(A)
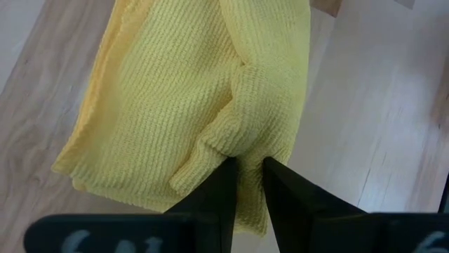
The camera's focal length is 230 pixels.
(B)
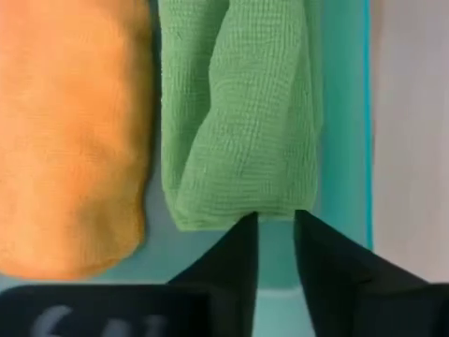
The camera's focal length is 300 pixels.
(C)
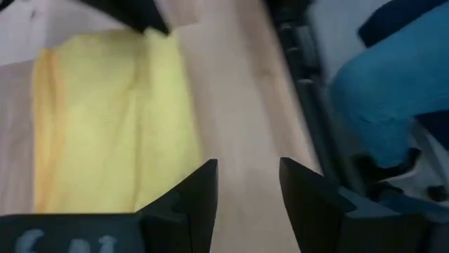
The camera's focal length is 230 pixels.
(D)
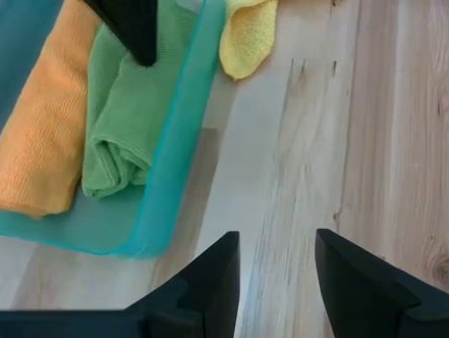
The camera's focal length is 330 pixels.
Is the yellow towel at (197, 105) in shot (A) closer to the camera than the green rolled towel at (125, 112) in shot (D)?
yes
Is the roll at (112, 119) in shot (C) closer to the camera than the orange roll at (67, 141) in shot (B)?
no
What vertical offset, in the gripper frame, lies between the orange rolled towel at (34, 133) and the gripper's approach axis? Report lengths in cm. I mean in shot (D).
0.9 centimeters up
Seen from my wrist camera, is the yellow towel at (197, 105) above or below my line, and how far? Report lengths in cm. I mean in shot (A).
3.2 centimeters up
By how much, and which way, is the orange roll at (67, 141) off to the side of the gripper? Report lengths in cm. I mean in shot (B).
8.2 centimeters left
